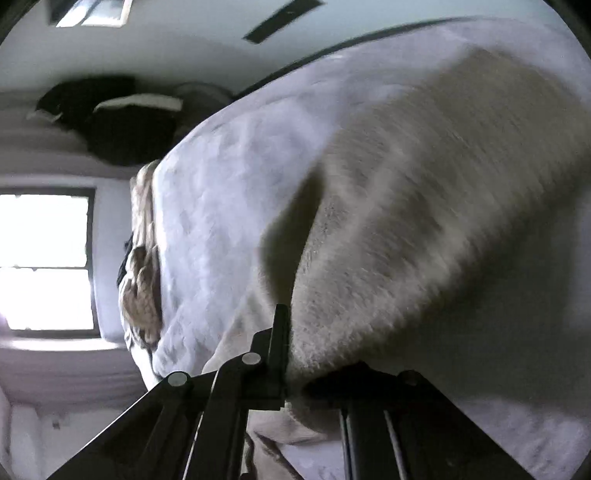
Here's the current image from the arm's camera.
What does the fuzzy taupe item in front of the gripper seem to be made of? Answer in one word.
Fabric
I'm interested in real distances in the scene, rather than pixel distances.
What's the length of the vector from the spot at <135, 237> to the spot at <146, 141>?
80.5 centimetres.
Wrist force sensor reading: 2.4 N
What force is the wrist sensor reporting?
The wrist sensor is reporting a force of 2.4 N.
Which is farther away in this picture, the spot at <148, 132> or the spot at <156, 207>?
The spot at <148, 132>.
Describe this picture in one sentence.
A black gripper is at a fuzzy taupe piece of cloth lying on a pale, wrinkled sheet, with a bright window and a dark bundle in the background.
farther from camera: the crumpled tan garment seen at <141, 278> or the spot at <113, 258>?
The spot at <113, 258>.
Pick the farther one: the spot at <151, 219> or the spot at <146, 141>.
The spot at <146, 141>.
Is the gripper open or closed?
Closed or nearly closed
